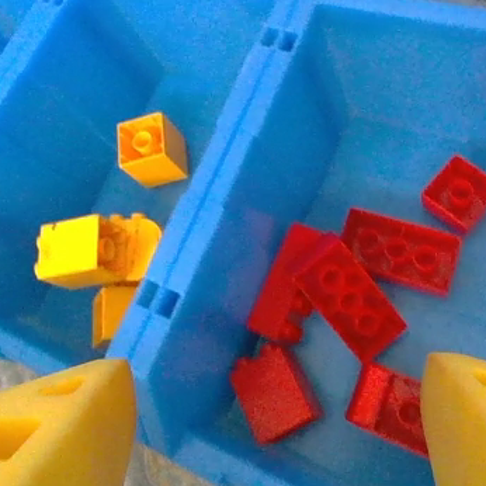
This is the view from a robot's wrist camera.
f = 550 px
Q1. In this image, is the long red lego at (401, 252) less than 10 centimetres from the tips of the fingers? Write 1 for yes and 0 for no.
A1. 0

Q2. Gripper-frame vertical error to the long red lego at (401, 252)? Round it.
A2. 10 centimetres down.

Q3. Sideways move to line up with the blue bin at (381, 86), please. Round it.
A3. 6 centimetres to the right.

